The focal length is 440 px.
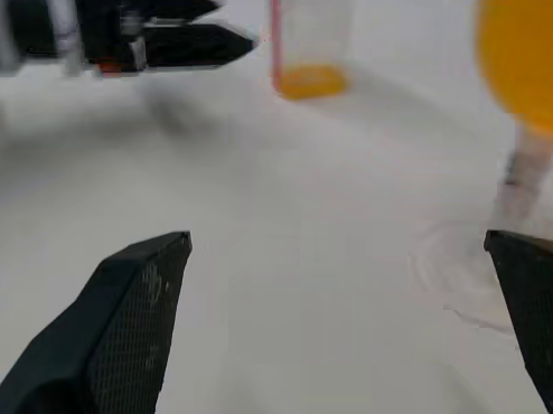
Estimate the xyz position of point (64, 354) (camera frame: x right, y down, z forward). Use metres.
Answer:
(-0.028, 0.020, 0.060)

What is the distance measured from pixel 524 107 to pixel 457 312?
99mm

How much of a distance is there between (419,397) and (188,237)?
120 millimetres

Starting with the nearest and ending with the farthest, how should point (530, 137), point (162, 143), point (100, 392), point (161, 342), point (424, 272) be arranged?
point (100, 392), point (161, 342), point (530, 137), point (424, 272), point (162, 143)

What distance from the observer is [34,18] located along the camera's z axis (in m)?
0.238

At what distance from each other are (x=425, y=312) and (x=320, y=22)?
22.7 cm

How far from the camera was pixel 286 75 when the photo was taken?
1.132 feet

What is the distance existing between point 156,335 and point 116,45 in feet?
0.741

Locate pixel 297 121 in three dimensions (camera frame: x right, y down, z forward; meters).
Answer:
(0.016, -0.065, 0.333)

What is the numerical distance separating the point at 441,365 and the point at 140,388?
0.468 ft

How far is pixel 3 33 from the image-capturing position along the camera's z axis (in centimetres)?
23.7

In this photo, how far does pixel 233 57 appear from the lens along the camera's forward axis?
300 mm

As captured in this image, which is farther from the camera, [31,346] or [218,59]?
[218,59]

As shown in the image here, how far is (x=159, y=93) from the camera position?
14.27 inches

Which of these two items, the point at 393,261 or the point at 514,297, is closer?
the point at 514,297

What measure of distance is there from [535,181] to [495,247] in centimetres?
8.6

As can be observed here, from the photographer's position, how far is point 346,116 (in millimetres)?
336

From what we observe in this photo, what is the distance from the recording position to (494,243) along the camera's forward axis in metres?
0.100

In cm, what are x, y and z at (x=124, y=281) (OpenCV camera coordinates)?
(-2.4, 1.2, 7.2)

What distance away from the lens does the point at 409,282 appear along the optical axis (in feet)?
0.697

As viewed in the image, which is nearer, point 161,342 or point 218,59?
point 161,342

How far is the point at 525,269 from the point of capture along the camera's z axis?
85 millimetres

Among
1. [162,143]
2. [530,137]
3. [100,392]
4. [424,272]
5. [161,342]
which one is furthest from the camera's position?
[162,143]
